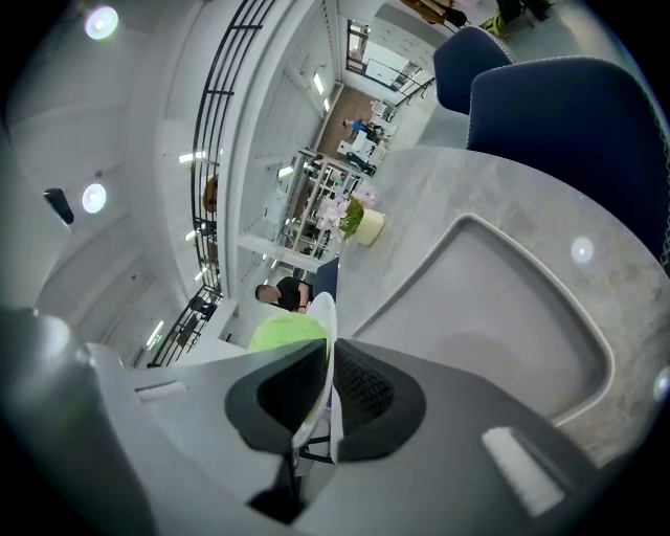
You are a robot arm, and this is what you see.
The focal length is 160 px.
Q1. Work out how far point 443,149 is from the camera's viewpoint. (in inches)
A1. 11.7

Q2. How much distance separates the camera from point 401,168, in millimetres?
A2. 509

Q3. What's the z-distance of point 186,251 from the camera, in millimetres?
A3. 3525

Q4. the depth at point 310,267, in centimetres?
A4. 345.5

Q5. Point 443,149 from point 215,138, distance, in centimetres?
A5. 368.8

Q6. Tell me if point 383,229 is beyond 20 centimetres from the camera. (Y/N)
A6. Y.

